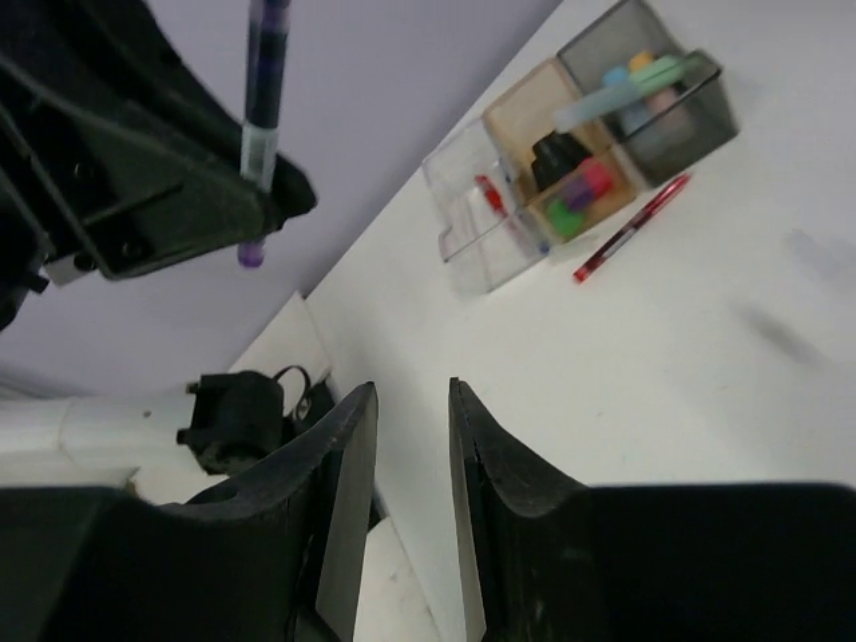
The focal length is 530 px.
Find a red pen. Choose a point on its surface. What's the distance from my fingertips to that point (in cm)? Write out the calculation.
Where the fingertips would meet: at (412, 393), depth ~ 14.9 cm
Red pen: at (678, 183), depth ~ 40.6 cm
Ahead = object depth - fingertip depth = 40.6 - 14.9 = 25.7 cm
Right of the fingertips ~ 19.7 cm
Down from the fingertips ~ -12.8 cm
Straight-line distance = sqrt(ahead**2 + right**2 + down**2) = sqrt(25.7**2 + 19.7**2 + (-12.8)**2) = 34.8 cm
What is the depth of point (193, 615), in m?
0.045
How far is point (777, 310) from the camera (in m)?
0.324
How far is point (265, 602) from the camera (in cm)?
5.8
